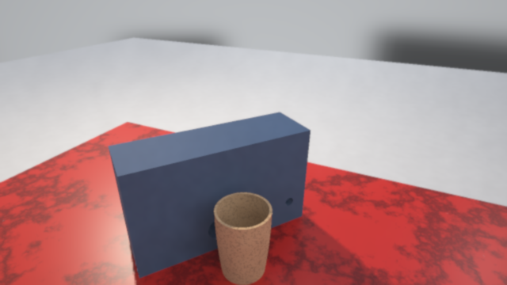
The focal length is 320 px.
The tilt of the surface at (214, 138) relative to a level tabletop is 0°.
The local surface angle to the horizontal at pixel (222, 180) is 90°.
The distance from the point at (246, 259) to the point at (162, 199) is 102 millimetres.
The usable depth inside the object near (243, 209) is 71 millimetres.
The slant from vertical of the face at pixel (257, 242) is 2°.
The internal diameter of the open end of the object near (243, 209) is 53 millimetres.
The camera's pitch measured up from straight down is 63°.
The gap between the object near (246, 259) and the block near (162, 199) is 9 millimetres.
